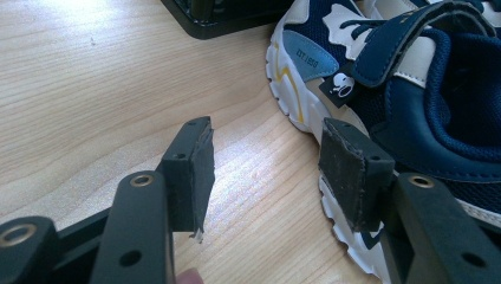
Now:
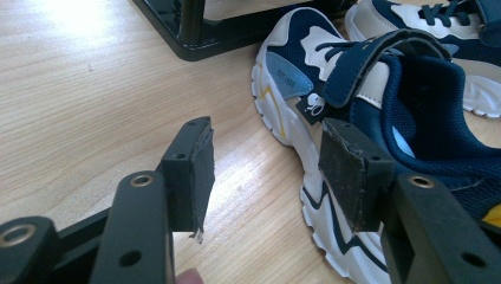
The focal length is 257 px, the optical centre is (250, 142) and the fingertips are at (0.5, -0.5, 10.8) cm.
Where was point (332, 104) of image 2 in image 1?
[365, 84]
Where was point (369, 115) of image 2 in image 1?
[409, 95]
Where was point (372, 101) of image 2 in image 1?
[414, 79]
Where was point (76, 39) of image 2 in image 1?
[77, 10]
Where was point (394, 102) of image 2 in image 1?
[441, 80]
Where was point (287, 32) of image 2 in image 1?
[308, 9]
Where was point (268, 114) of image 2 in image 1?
[285, 97]
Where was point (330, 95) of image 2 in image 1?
[361, 74]
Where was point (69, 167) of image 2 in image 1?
[69, 147]
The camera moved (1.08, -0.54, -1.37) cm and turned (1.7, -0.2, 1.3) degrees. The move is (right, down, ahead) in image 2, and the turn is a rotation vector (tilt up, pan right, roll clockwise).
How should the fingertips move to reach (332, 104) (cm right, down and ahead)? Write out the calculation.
In image 1: (365, 84)
Lens distortion: small
With the camera's turn undone = (365, 84) rotated by (-1.7, 0.2, -1.3) degrees = (364, 89)
Disparity in x = 364 − 332 = 32 px
Pixels from centre = 364 − 250 = 114 px
Depth = (focal length × move right − pixels from centre × move ahead) ÷ disparity = (257 × 1.08 − 114 × (-1.37)) ÷ 32 = (277.56 − (-156.18)) ÷ 32 = 433.74 ÷ 32 = 13.6 cm
Right of the camera = (x − centre x) × depth ÷ focal length = (332 − 250) × 13.6 ÷ 257 = 4.3 cm
Down from the camera = (y − centre y) × depth ÷ focal length = (104 − 142) × 13.6 ÷ 257 = -2.0 cm
From the fingertips = (right, down, depth) − fingertips = (4.3, -2.0, 13.6) − (0.5, -0.5, 10.8) = (3.8, -1.5, 2.8) cm
Would the fingertips close on that exact spot? no
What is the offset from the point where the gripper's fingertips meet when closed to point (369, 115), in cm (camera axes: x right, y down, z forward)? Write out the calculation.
In image 1: (409, 95)
Lens distortion: small
With the camera's turn undone = (409, 95) rotated by (-1.7, 0.2, -1.3) degrees = (408, 99)
Disparity in x = 408 − 369 = 39 px
Pixels from centre = 408 − 250 = 158 px
Depth = (focal length × move right − pixels from centre × move ahead) ÷ disparity = (257 × 1.08 − 158 × (-1.37)) ÷ 39 = (277.56 − (-216.46)) ÷ 39 = 494.02 ÷ 39 = 12.7 cm
Right of the camera = (x − centre x) × depth ÷ focal length = (369 − 250) × 12.7 ÷ 257 = 5.9 cm
Down from the camera = (y − centre y) × depth ÷ focal length = (115 − 142) × 12.7 ÷ 257 = -1.3 cm
From the fingertips = (right, down, depth) − fingertips = (5.9, -1.3, 12.7) − (0.5, -0.5, 10.8) = (5.4, -0.8, 1.9) cm
Would the fingertips close on that exact spot? no
